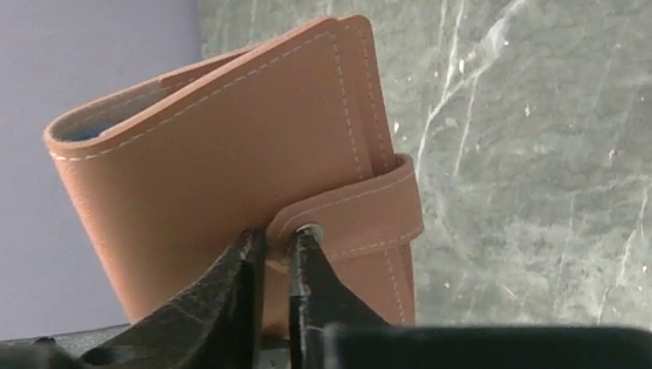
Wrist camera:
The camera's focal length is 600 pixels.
Weighing pixel x=50, y=194 against pixel x=429, y=204 for camera distance, the nearer is pixel x=429, y=204.
From pixel x=124, y=263 to pixel x=50, y=194 it is 50 cm.
As far as I can tell, pixel x=112, y=182 is 12 cm from the camera.
The distance from pixel x=429, y=204 to pixel x=219, y=39 is 32 cm.
Ranking pixel x=113, y=364 and pixel x=124, y=263 by depth, the farther comes out as pixel x=124, y=263.
A straight line from pixel x=113, y=364 to pixel x=112, y=182 would be 6 cm long.
